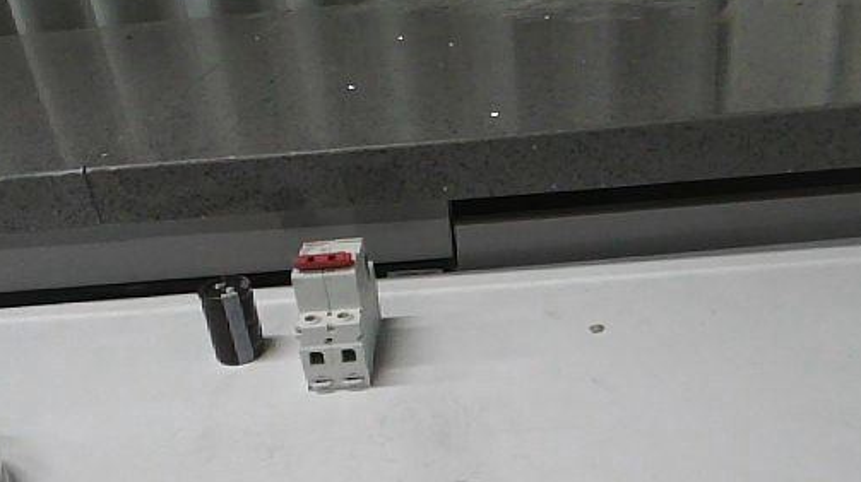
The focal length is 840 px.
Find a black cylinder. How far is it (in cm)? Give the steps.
Position in the image: (226, 296)
Endpoints: (221, 277), (243, 363)
Size in pixels = √((243 - 221)² + (363 - 277)²) = 89 px
Real size ≈ 5.2 cm
Distance from the camera = focal length · real size / size in pixels = 840 · 5.2 / 89 = 49.1 cm
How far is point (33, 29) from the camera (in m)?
1.086
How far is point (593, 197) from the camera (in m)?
0.568
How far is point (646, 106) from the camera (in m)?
0.547
